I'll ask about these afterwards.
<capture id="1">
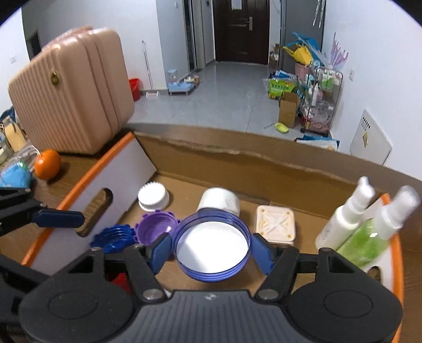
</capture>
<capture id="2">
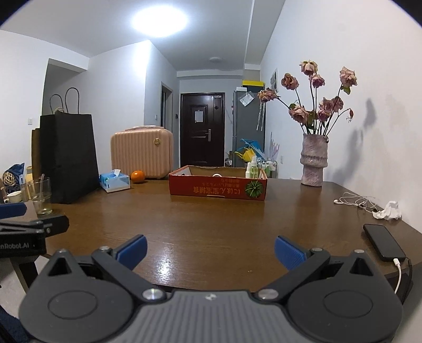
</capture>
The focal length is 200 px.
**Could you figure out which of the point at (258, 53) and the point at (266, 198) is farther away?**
the point at (258, 53)

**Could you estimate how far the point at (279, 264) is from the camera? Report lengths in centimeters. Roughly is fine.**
29 centimetres

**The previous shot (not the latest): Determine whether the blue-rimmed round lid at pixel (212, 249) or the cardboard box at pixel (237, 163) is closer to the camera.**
the blue-rimmed round lid

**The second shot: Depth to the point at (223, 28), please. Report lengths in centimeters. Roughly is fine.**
228 centimetres

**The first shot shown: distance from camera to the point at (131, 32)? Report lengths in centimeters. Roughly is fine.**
174 centimetres

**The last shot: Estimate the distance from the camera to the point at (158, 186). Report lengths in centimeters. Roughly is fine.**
78 centimetres

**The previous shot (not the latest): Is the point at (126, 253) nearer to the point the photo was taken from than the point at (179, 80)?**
yes

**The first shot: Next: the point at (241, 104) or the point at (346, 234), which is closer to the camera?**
the point at (346, 234)

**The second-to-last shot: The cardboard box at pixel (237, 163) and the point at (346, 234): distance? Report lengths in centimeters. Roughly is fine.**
14 centimetres

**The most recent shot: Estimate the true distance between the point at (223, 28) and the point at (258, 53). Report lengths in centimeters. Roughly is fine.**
86 centimetres

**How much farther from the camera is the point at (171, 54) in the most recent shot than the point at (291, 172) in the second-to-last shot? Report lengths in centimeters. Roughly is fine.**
301 centimetres

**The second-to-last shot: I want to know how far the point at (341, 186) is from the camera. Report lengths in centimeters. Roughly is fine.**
18 centimetres

